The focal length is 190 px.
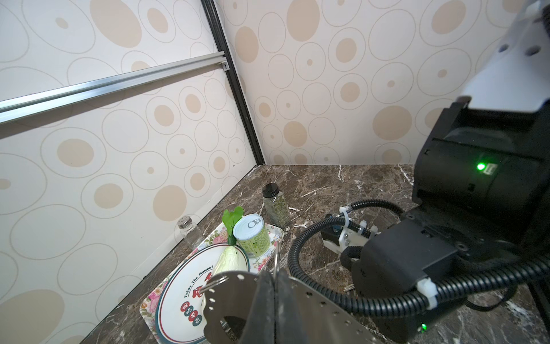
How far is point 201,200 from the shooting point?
693 mm

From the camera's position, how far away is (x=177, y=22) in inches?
23.63

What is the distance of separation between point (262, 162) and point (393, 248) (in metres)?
0.801

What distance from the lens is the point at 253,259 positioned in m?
0.442

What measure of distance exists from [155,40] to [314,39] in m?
0.466

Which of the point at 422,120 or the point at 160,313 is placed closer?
the point at 160,313

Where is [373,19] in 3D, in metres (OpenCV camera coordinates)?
(0.262, -0.369, 0.498)

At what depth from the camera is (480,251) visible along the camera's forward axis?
0.439 ft

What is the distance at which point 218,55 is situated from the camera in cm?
70.9

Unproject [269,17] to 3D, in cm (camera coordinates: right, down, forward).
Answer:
(-0.9, -46.2, 61.5)

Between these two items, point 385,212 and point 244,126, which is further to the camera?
point 244,126

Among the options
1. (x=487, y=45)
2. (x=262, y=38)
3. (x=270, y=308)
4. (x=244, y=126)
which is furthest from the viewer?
(x=244, y=126)

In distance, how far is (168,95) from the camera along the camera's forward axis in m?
0.586

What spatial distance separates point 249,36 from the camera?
0.678 m

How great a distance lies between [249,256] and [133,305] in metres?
0.286

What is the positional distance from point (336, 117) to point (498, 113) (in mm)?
564

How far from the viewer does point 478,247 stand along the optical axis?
0.136 m
